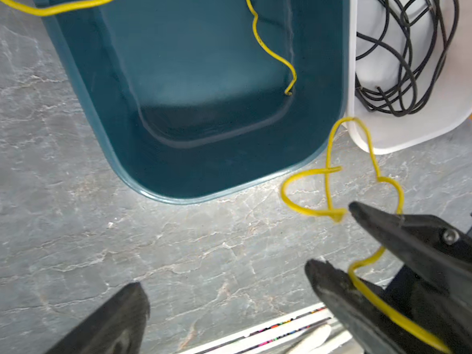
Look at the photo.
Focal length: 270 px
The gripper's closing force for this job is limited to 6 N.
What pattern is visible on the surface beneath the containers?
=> Marble-like veining
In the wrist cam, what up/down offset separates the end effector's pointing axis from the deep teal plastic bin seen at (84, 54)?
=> 63 millimeters up.
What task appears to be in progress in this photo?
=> Sorting cables into bins
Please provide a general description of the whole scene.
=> Dark gripper fingers are positioned near a bent yellow cable above a gray surface. A deep teal bin with yellow cable in it stands beside a white container holding coiled black cable. Part of a white object with colorful markings is visible along the bottom edge.
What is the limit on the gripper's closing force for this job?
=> The gripper's closing force is limited to 6 N.
